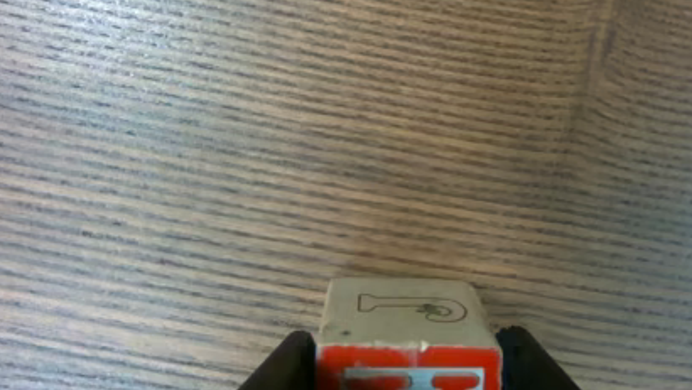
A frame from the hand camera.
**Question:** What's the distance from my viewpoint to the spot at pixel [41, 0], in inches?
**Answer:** 4.4in.

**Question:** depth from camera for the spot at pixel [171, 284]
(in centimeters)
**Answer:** 11.9cm.

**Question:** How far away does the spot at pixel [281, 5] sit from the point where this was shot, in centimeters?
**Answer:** 10.7cm.

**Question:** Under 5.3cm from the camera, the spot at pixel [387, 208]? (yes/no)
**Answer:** No.

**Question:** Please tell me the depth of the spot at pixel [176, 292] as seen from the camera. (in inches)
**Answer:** 4.7in.

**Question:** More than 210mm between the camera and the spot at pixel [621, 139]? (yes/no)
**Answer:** No.

